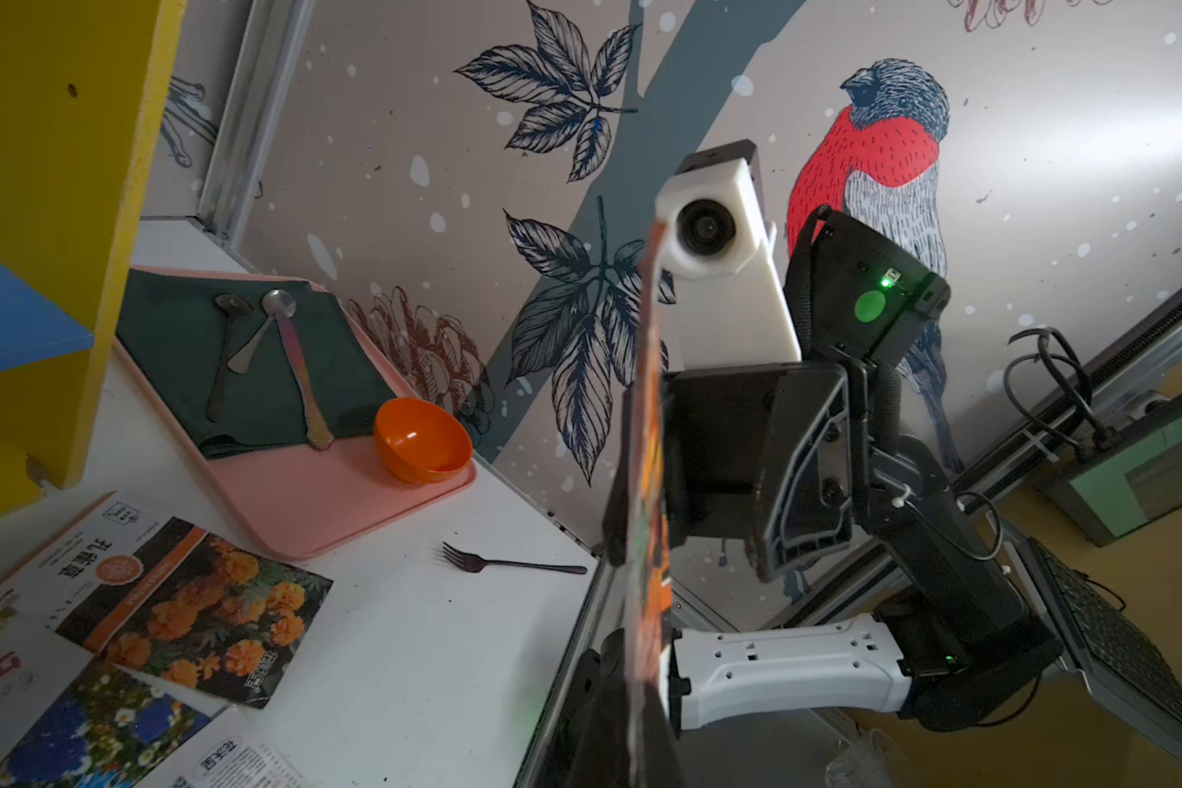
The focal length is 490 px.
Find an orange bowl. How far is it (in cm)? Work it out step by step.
Location: (421, 441)
Edges: (378, 454), (463, 425)
Size in pixels = √((463 - 378)² + (454 - 425)²) = 90 px
Real size ≈ 10.9 cm
Distance = focal length × real size / size in pixels = 490 × 10.9 / 90 = 59.3 cm
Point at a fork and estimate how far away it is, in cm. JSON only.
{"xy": [512, 561], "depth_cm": 60.1}
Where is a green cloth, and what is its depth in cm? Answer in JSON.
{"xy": [181, 339], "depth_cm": 51.1}
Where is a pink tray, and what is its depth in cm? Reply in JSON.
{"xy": [316, 513], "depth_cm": 47.9}
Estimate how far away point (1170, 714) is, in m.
0.509
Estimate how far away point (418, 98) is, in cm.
61.4
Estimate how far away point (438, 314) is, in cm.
71.1
